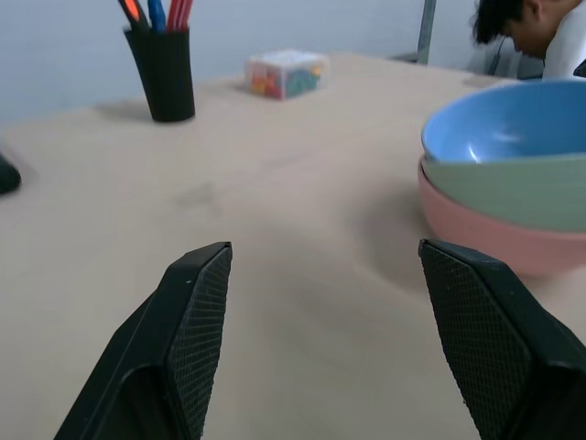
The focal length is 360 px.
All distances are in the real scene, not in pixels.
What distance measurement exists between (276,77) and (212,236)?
0.384 metres

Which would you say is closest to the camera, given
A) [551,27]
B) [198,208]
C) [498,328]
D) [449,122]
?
[498,328]

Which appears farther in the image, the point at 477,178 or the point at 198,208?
the point at 198,208

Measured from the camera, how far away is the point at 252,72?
2.052ft

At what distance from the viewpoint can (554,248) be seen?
199 millimetres

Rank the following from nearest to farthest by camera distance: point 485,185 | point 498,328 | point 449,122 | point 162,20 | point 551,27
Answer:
point 498,328 < point 485,185 < point 449,122 < point 162,20 < point 551,27

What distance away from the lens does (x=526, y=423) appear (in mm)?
60

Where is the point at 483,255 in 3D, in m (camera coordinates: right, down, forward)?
(0.043, 0.007, 0.081)

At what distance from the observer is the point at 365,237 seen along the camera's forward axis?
28.5cm

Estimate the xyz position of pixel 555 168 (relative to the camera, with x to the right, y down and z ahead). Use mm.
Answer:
(125, -26, 171)

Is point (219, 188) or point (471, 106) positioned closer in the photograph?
point (471, 106)

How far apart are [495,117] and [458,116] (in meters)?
0.031

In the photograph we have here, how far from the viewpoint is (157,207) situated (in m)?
0.338

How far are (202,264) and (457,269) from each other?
5.6 centimetres

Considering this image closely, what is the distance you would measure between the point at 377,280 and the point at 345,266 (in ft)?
0.083

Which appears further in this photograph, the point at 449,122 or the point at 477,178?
the point at 449,122

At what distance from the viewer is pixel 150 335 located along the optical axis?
0.200 feet

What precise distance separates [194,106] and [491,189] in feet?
1.518

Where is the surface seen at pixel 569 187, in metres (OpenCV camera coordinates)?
(0.134, -0.017, 0.174)

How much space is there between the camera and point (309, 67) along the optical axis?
62.0 centimetres

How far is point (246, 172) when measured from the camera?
0.390 m

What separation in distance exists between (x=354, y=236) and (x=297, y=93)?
1.339 feet

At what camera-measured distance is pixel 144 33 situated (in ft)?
1.459
